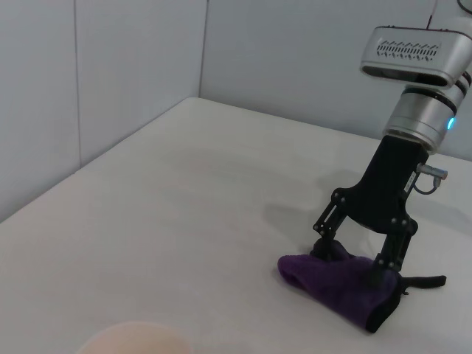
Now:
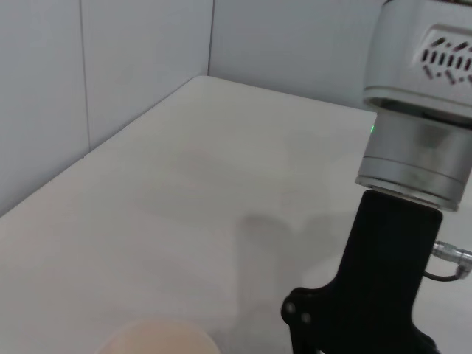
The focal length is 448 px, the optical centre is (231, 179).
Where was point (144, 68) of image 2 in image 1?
[136, 89]
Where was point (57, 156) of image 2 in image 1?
[49, 172]
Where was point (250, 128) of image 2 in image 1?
[238, 148]
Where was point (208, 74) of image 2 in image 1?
[199, 96]
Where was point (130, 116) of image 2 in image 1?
[121, 135]
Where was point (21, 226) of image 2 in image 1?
[11, 238]
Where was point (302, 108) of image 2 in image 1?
[289, 130]
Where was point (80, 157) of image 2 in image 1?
[71, 173]
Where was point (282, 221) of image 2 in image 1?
[264, 237]
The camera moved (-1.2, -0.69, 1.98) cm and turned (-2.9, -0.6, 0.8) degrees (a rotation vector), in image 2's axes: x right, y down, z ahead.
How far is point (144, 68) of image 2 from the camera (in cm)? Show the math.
In image 1: (136, 89)
Lens distortion: small
Without the rotation = (136, 89) rotated by (2.9, 0.6, -0.8) degrees = (138, 67)
Parallax in x = 138 - 144 = -6 px, too small to triangulate
Depth by eye ≈ 66.3 cm
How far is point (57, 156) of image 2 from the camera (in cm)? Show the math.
In image 1: (49, 172)
Lens distortion: small
Without the rotation = (49, 172) rotated by (2.9, 0.6, -0.8) degrees = (54, 152)
Parallax in y = 152 - 156 = -4 px, too small to triangulate
Depth by eye ≈ 53.3 cm
